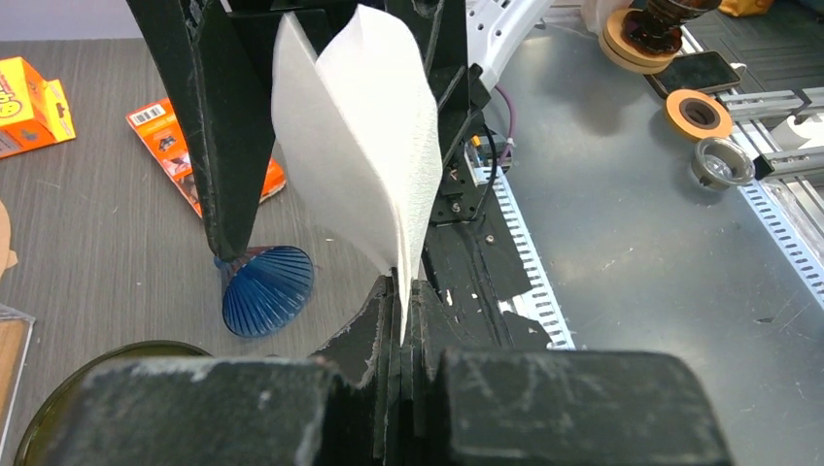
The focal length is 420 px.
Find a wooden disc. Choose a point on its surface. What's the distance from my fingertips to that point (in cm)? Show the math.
Where the fingertips would meet: at (403, 285), depth ≈ 14.9 cm
Wooden disc: at (699, 118), depth ≈ 62.2 cm
Ahead = object depth - fingertip depth = 62.2 - 14.9 = 47.3 cm
Right of the fingertips ≈ 43.3 cm
Down from the fingertips ≈ -19.1 cm
Distance = √(ahead² + right² + down²) = √(47.3² + 43.3² + (-19.1)²) = 66.9 cm
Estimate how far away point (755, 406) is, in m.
0.442
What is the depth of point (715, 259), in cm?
52.6
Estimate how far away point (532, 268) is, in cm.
48.3
